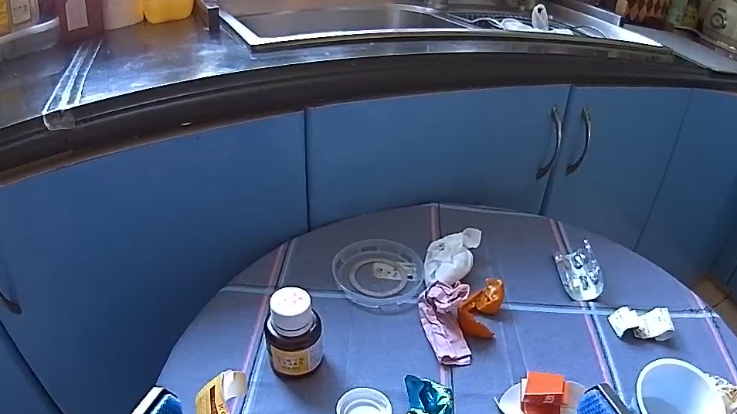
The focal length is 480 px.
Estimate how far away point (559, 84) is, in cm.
57.3
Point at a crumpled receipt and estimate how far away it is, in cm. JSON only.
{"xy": [640, 322], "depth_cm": 42.3}
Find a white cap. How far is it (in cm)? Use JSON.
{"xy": [364, 413], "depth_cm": 35.0}
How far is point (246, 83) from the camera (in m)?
0.404
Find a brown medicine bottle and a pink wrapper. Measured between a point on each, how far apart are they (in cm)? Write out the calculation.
Brown medicine bottle: pixel (293, 334), depth: about 34.6 cm
Pink wrapper: pixel (443, 320), depth: about 42.0 cm
Gap across the image: about 12.1 cm
Depth gap = 42.0 - 34.6 = 7.4 cm
Distance = sqrt(gap across the image^2 + depth gap^2) = sqrt(12.1^2 + 7.4^2) = 14.2 cm
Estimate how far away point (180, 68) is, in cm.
41.3
